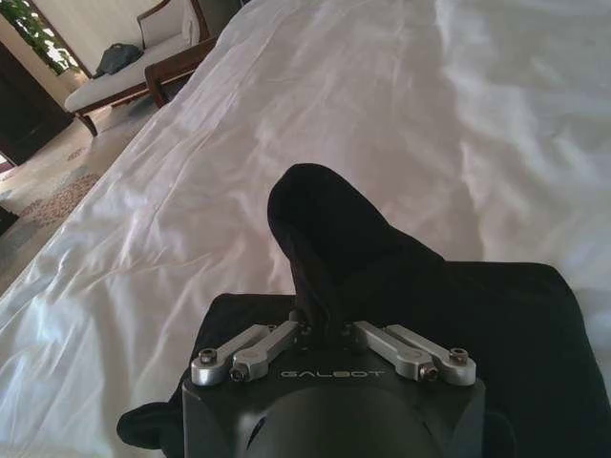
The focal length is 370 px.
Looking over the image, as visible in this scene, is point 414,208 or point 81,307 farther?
point 81,307

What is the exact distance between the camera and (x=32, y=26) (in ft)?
14.008

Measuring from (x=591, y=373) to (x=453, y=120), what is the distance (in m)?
0.300

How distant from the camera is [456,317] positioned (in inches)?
9.29

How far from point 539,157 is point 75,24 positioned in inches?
174.21

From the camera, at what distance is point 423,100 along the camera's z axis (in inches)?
18.15

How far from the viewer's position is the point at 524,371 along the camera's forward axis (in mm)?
204

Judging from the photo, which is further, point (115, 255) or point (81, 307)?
point (115, 255)

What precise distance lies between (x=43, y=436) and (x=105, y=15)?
13.412 feet

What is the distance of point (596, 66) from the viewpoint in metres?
0.372

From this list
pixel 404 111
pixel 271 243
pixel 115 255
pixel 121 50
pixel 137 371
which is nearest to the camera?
pixel 137 371

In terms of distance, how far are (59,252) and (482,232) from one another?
0.605 metres

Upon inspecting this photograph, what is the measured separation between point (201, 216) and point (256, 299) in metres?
0.211

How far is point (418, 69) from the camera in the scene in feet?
1.677

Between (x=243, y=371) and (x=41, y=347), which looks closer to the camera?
(x=243, y=371)

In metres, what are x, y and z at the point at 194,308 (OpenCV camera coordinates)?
(-0.107, 0.076, 0.371)

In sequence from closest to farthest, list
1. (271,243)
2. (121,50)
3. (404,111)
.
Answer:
1. (271,243)
2. (404,111)
3. (121,50)

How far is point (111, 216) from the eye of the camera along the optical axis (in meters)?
0.604

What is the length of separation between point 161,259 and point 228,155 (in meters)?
0.195

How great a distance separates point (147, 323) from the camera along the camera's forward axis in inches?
14.90

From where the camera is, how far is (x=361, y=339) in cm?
16.1

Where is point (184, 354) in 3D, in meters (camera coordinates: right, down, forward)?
(-0.104, 0.109, 0.332)

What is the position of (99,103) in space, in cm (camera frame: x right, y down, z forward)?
(-179.3, -114.7, 328.9)
